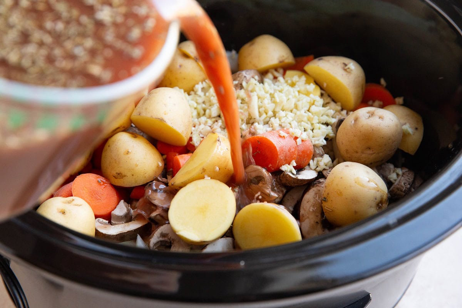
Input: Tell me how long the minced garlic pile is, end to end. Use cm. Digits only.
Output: 10.9
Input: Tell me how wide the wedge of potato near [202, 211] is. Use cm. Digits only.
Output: 4.1
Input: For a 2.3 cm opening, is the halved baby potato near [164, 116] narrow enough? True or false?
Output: false
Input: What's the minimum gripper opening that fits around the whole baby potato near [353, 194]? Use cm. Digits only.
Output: 3.9
